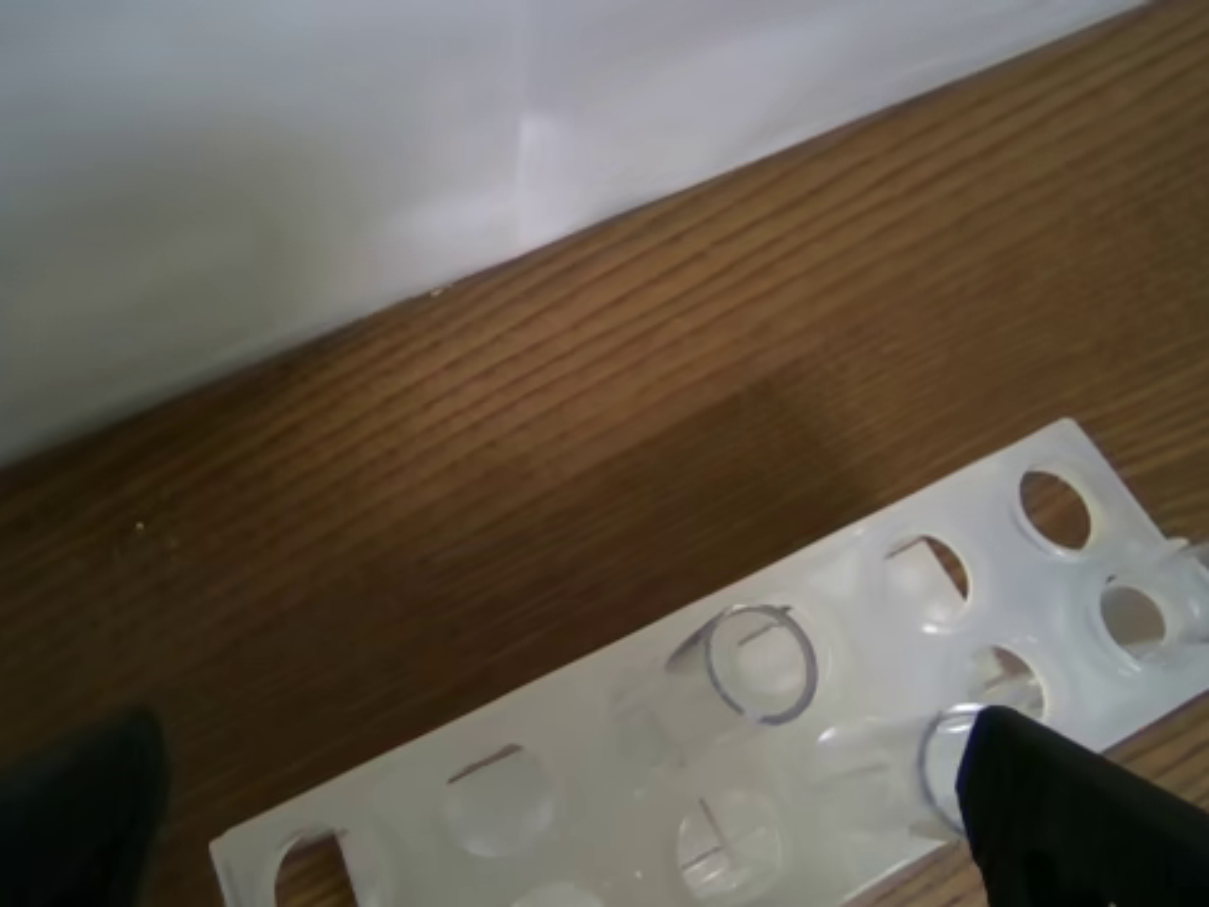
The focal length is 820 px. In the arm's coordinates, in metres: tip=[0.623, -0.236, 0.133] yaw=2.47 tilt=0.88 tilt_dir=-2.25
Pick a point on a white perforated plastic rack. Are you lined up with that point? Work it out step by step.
White perforated plastic rack: pixel (643, 782)
Going straight down, the gripper lands at: (557, 775)
Error right in the picture ≈ 0.016 m
Error up in the picture ≈ 0.000 m
Picture right, in the arm's axes = (cos(yaw), sin(yaw)) = (cos(2.47), sin(2.47)) = (-0.783, 0.622)
Picture up, in the arm's axes = (-sin(yaw), cos(yaw)) = (-0.622, -0.783)
Move = error right × picture right + error up × picture up = 0.016 × (-0.783, 0.622) + 0.000 × (-0.622, -0.783) = (-0.013, 0.010) m
New position = tip + move = (0.623, -0.236) + (-0.013, 0.010) = (0.610, -0.226) m
Distance to move = √((-0.013)² + 0.010²) = 0.016 m
Lined up (within 0.02 m)? 0.016 < 0.02, so yes
